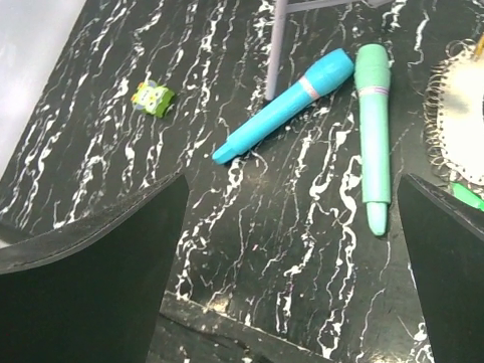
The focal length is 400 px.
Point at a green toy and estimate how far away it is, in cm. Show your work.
Location: (151, 99)
Edge pixels: (144, 111), (158, 85)
Size in pixels = sqrt((158 - 144)**2 + (111 - 85)**2) = 30 px
Actual size ~ 4.9 cm
Distance = focal length * actual size / size in pixels = 400 * 4.9 / 30 = 65.3 cm
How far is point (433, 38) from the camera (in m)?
0.52
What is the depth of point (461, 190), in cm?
43.2
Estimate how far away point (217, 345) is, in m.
0.49
